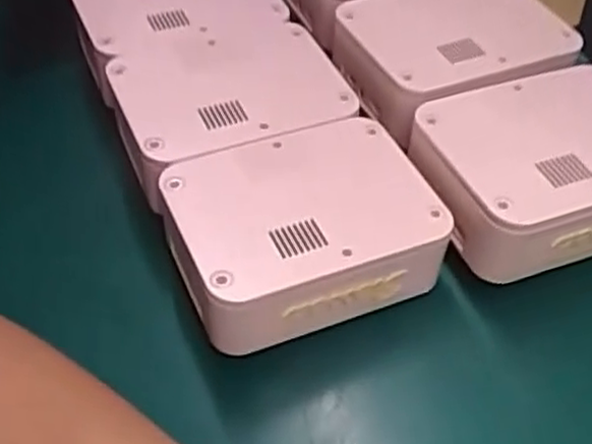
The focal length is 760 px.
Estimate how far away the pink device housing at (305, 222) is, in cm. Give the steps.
Edges: (179, 274), (433, 190)
Real size ≈ 13.7 cm
Size in the image = √((433 − 179)² + (274 − 190)²) = 268 px
Depth = focal length × real size / size in the image = 760 × 13.7 / 268 = 38.9 cm
